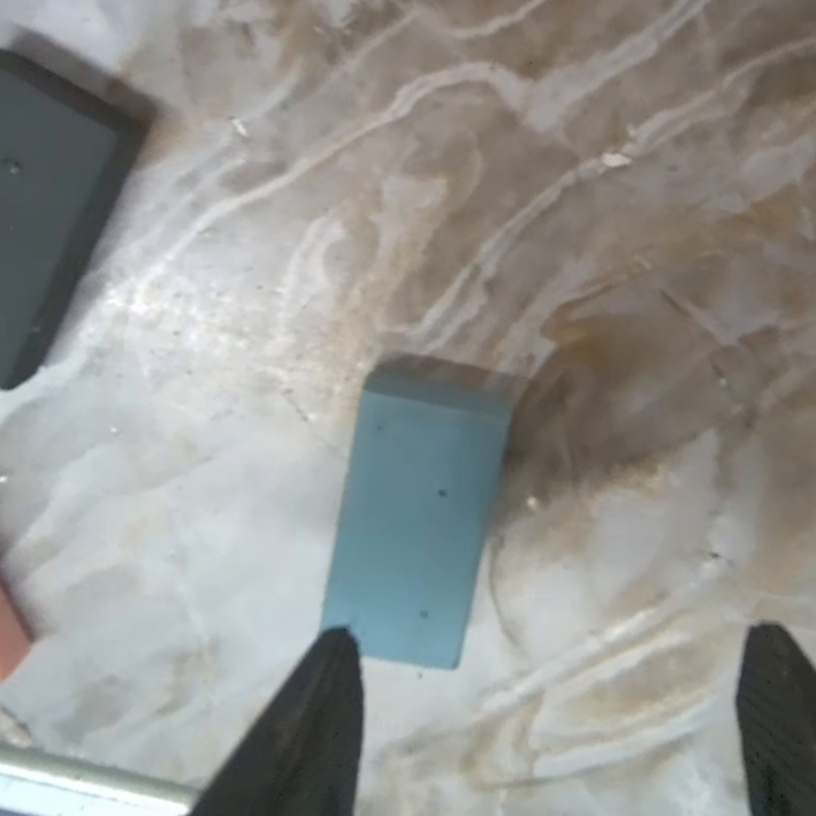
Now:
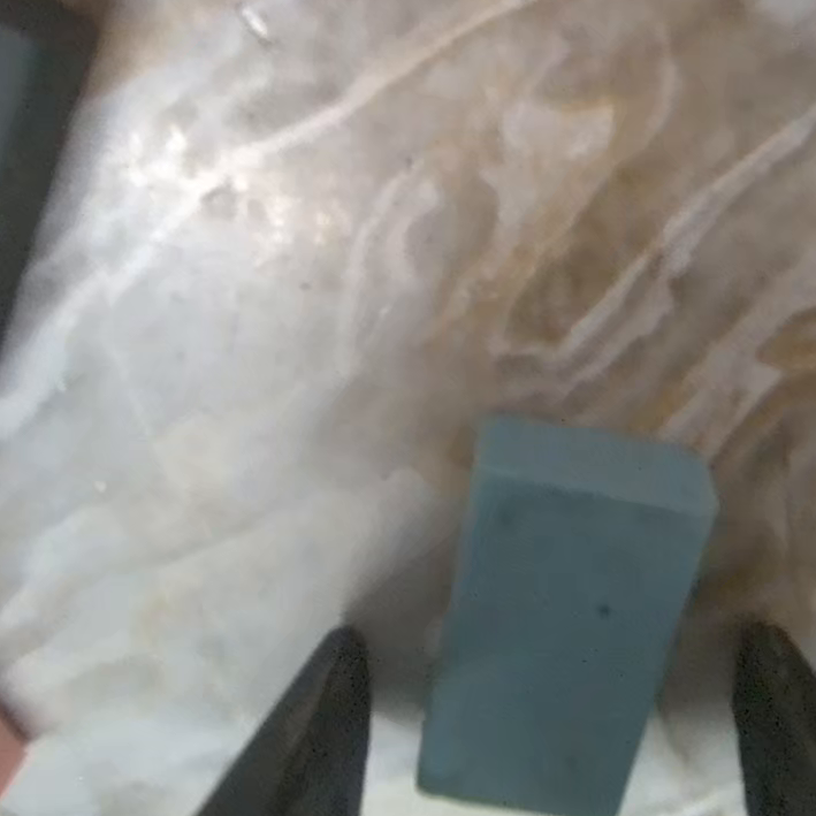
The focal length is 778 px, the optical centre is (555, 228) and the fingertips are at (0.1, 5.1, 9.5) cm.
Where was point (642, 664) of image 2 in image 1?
[468, 532]
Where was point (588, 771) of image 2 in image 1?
[436, 621]
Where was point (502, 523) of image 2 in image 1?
[376, 430]
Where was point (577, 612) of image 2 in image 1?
[425, 495]
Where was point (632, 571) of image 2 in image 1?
[460, 463]
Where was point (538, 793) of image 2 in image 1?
[402, 643]
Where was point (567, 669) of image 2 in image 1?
[420, 538]
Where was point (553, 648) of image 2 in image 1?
[410, 522]
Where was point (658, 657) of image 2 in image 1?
[479, 530]
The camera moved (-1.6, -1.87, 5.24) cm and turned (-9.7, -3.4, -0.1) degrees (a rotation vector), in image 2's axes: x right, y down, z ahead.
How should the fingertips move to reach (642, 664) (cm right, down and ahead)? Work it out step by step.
Same point in image 1: (468, 532)
Lens distortion: small
Without the rotation = (468, 532) rotated by (9.7, 3.4, 0.1) degrees = (517, 387)
Disparity in y = 387 − 664 = -277 px
Pixels from centre = 387 − 228 = 159 px
Depth = (focal length × move down − pixels from centre × move ahead) ÷ disparity = (778 × (-1.87) − 159 × 5.24) ÷ (-277) = (-1454.86 − 833.16) ÷ (-277) = -2288.02 ÷ (-277) = 8.3 cm
Right of the camera ≈ 0.9 cm
Down from the camera ≈ 4.3 cm
Offset = (right, down, depth) − fingertips = (0.9, 4.3, 8.3) − (0.1, 5.1, 9.5) = (0.8, -0.8, -1.2) cm
Is that point where the fingertips would close? maybe
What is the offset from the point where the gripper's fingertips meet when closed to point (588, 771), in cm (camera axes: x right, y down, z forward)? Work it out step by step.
Same point in image 1: (436, 621)
Lens distortion: small
Without the rotation = (436, 621) rotated by (9.7, 3.4, 0.1) degrees = (489, 465)
Disparity in y = 465 − 771 = -306 px
Pixels from centre = 465 − 228 = 237 px
Depth = (focal length × move down − pixels from centre × move ahead) ÷ disparity = (778 × (-1.87) − 237 × 5.24) ÷ (-306) = (-1454.86 − 1241.88) ÷ (-306) = -2696.74 ÷ (-306) = 8.8 cm
Right of the camera ≈ 0.4 cm
Down from the camera ≈ 5.7 cm
Offset = (right, down, depth) − fingertips = (0.4, 5.7, 8.8) − (0.1, 5.1, 9.5) = (0.3, 0.6, -0.7) cm
Is that point where the fingertips would close? yes
